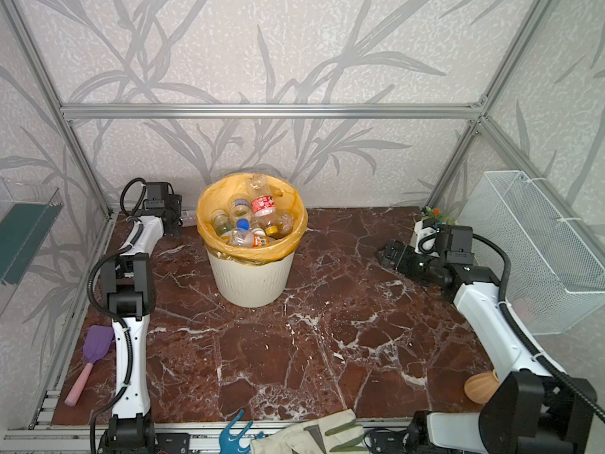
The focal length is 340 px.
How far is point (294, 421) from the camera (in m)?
0.801
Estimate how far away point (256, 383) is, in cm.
84.8
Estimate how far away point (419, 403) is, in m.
0.820
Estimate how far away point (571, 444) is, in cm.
41.4
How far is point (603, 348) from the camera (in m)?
0.658
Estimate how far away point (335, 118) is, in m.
1.014
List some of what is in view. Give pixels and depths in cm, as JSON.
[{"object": "beige green work glove", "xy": [331, 451], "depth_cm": 74.1}]
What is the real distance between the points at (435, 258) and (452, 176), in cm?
55.9
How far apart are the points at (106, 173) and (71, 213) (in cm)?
18.1
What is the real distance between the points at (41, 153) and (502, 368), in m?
1.097
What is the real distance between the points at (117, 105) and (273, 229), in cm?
57.3
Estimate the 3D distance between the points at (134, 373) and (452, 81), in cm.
106.8
